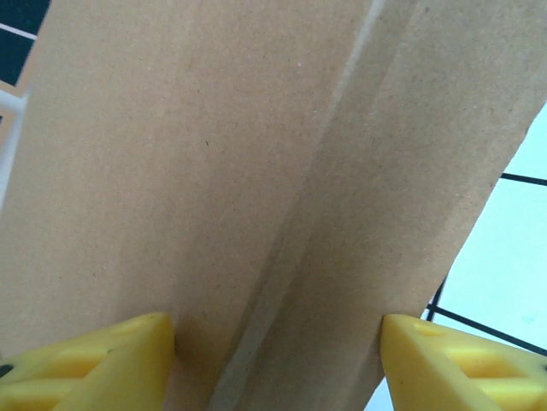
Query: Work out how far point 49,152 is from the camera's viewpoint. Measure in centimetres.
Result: approx. 13.8 centimeters
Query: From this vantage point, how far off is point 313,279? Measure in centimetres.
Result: approx. 8.7 centimeters
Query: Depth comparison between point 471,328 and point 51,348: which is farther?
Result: point 471,328
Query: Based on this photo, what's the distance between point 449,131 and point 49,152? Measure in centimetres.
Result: approx. 14.6 centimeters
